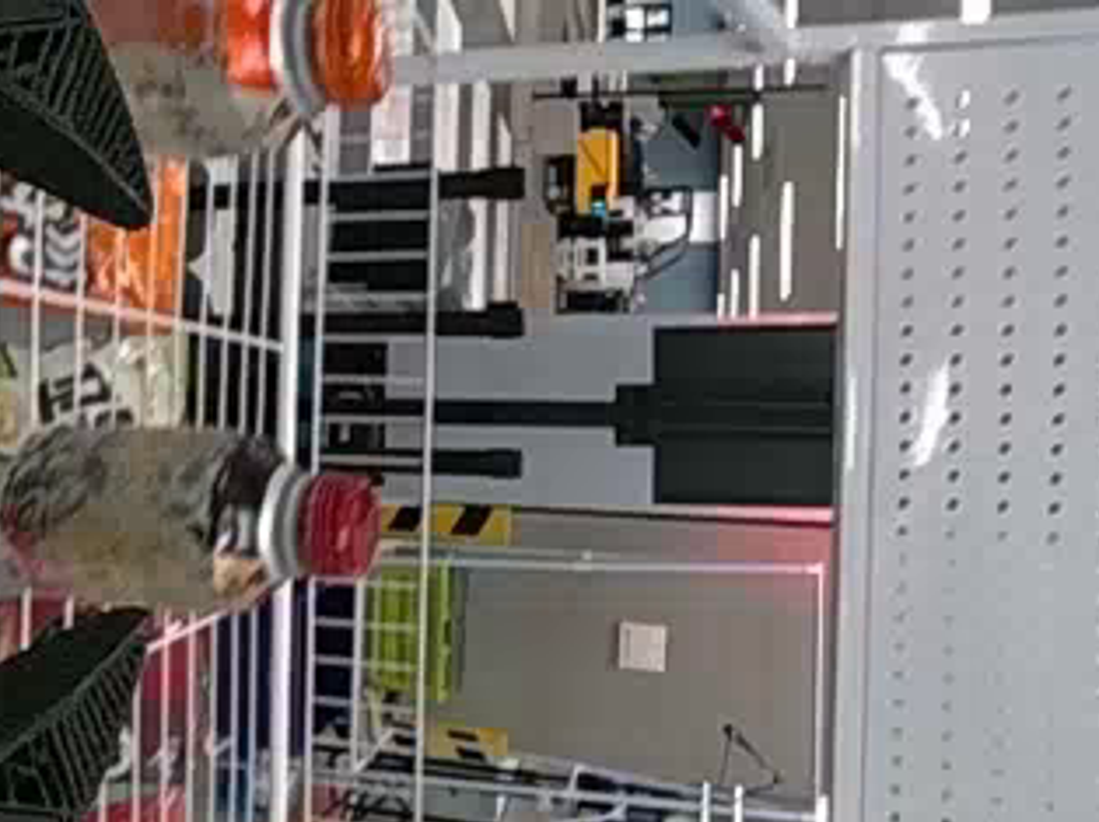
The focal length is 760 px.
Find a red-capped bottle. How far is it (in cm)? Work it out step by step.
Pixel: (155, 519)
Endpoints: (183, 617), (191, 429)
Apparent span = √((191 - 183)² + (617 - 429)²) = 188 px
Actual span ≈ 6.5 cm
Distance from the camera = focal length × actual span / apparent span = 760 × 6.5 / 188 = 26.3 cm
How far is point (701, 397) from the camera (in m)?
1.31
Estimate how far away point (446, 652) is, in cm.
185.5
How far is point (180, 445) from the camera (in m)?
0.26
